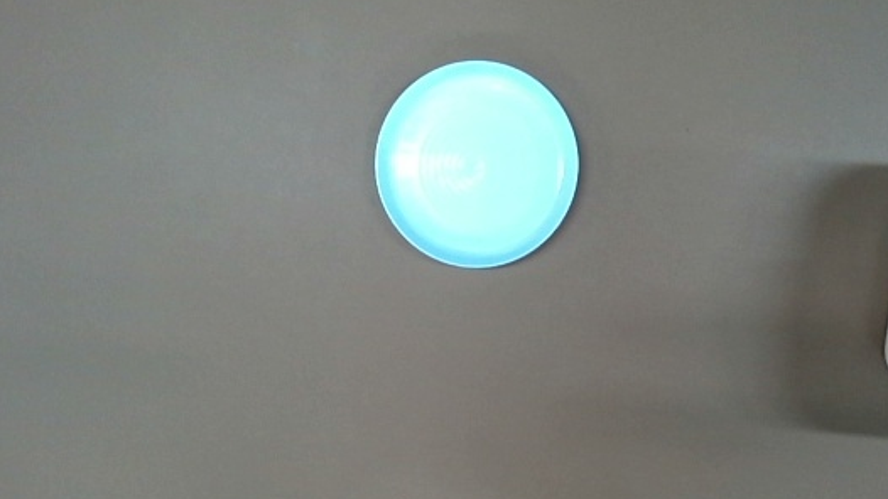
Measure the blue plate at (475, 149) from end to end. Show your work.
Physical span ≈ 18.4 cm
Opposite edges: (477, 61), (477, 267)
Span in pixels = 267 - 61 = 206 px
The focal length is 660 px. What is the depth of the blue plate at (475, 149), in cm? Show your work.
Depth = focal length × physical span / span in pixels = 660 × 18.4 / 206 = 59.0 cm
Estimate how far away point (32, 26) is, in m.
0.604
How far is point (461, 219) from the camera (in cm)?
61.1
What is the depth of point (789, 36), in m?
0.586
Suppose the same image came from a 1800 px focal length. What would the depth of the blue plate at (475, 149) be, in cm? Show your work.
Depth = focal length × physical span / span in pixels = 1800 × 18.4 / 206 = 160.8 cm
